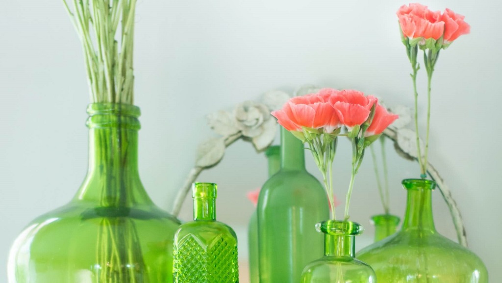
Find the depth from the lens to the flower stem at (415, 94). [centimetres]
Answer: Around 87.5 cm.
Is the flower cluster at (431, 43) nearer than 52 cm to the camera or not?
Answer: No.
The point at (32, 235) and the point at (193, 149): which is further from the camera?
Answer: The point at (193, 149).
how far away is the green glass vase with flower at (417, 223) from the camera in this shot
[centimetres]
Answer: Around 84.9 cm.
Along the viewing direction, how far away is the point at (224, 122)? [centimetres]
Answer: Around 100.5 cm.
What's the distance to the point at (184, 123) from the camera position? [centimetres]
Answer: Around 103.0 cm.
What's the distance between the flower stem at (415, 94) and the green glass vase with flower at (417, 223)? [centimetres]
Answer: Around 14.1 cm.
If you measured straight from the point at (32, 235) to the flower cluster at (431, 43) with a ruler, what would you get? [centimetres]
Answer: Around 45.7 cm.
